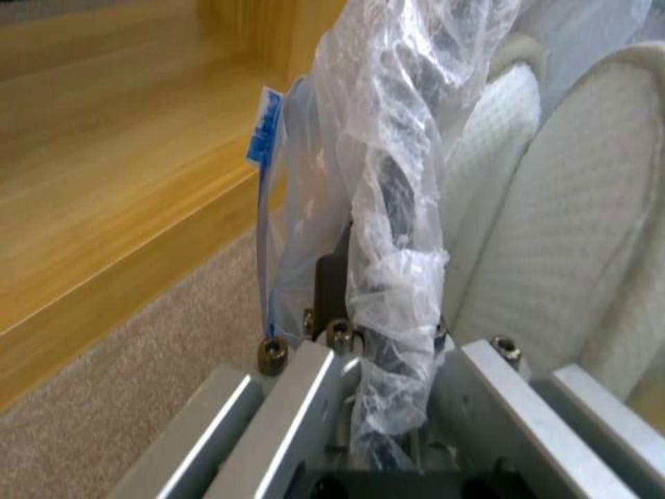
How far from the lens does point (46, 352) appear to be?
349 mm

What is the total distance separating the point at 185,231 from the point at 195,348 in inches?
4.40

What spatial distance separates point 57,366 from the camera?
372mm

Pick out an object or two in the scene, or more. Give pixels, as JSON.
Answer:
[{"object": "crumpled liner", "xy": [395, 276]}, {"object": "quilted slippers", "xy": [554, 228]}]

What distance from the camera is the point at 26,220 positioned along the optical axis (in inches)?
13.99

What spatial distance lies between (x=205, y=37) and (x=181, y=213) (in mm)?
317

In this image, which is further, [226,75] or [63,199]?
[226,75]

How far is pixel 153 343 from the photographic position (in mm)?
417

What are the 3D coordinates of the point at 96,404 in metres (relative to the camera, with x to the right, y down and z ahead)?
(-0.262, 0.128, 0.372)

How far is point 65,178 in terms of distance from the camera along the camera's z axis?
391mm

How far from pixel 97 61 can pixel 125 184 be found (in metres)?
0.20

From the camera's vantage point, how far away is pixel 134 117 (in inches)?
18.24

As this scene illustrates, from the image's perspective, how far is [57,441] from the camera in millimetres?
349

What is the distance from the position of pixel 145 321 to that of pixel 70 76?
0.942 ft

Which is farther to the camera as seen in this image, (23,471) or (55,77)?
(55,77)

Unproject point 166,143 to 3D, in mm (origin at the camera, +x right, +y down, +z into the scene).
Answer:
(-224, -111, 456)

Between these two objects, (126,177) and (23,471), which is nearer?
(23,471)

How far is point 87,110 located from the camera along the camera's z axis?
449 mm
